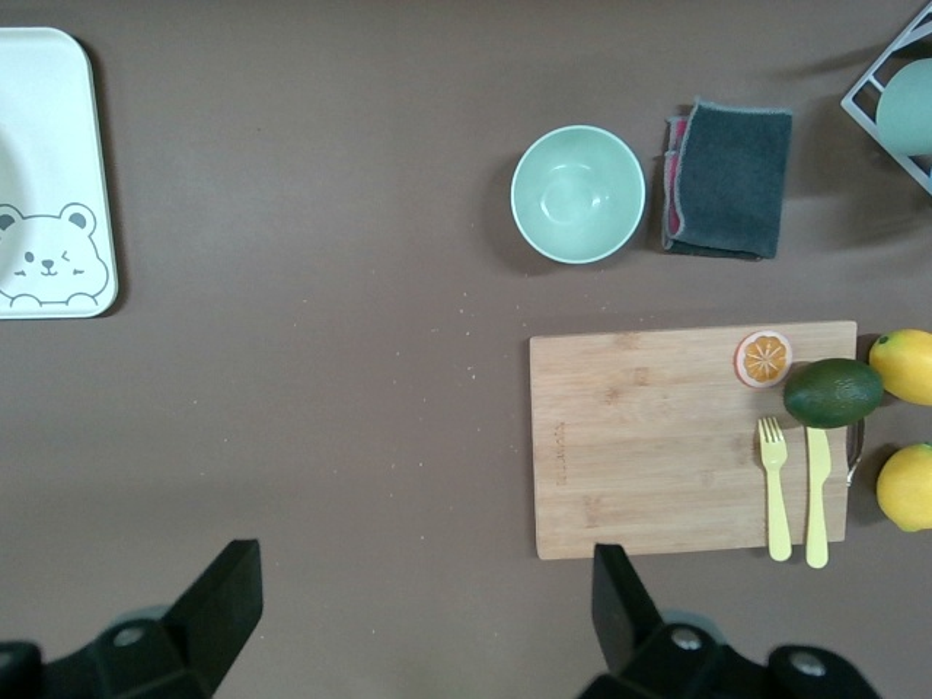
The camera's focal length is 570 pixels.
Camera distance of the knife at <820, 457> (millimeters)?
576 millimeters.
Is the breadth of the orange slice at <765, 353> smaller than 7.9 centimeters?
Yep
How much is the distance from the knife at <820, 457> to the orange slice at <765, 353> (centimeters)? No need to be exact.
~13 centimeters
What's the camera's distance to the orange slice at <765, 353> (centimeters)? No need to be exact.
56 centimeters, roughly.
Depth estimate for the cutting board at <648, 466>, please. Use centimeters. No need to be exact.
Roughly 58 centimeters from the viewpoint.
